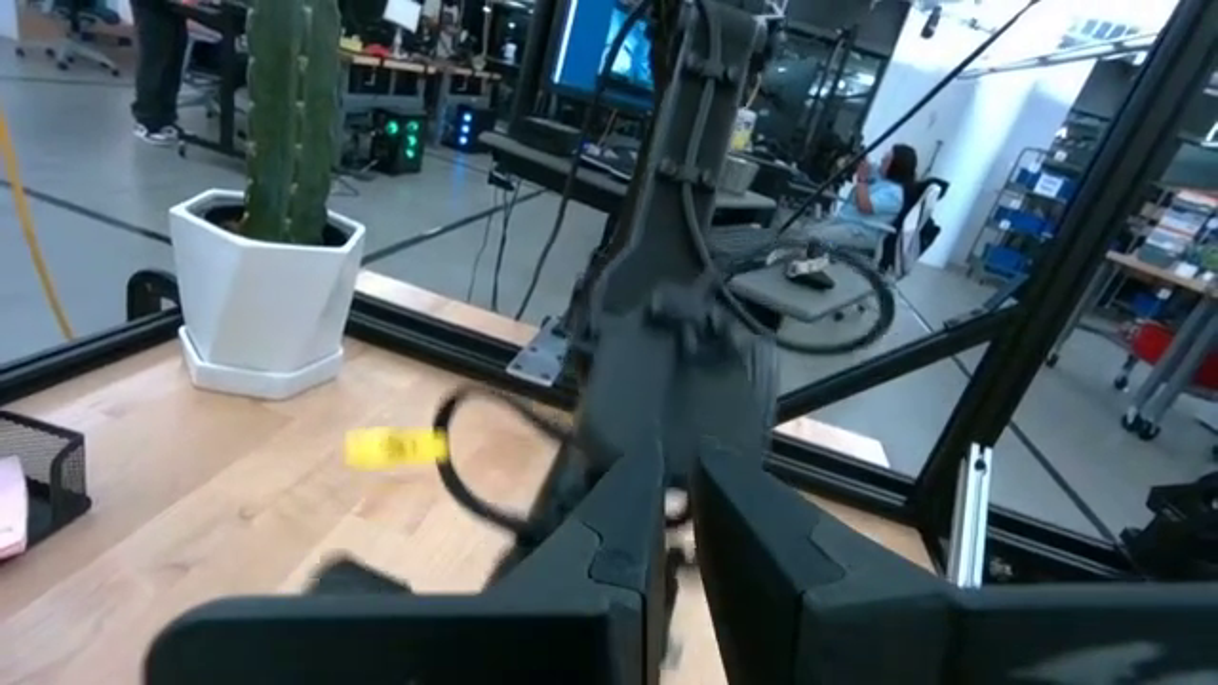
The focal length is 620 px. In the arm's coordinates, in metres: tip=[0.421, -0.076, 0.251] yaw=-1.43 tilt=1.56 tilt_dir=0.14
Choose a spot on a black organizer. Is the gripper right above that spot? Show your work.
Black organizer: at (48, 448)
Going straight down, the gripper lands: below the picture
Gap right in the picture ≈ -0.288 m
Gap up in the picture ≈ 0.214 m
Picture right, in the arm's axes = (cos(yaw), sin(yaw)) = (cos(-1.43), sin(-1.43)) = (0.140, -0.990)
Picture up, in the arm's axes = (-sin(yaw), cos(yaw)) = (0.990, 0.140)
Move = gap right * picture right + gap up * picture up = -0.288 * (0.140, -0.990) + 0.214 * (0.990, 0.140) = (0.172, 0.315) m
New position = tip + move = (0.421, -0.076) + (0.172, 0.315) = (0.593, 0.239) m
Distance to move = sqrt(0.172^2 + 0.315^2) = 0.359 m
Lined up (within 0.02 m)? 0.359 >= 0.02, so no
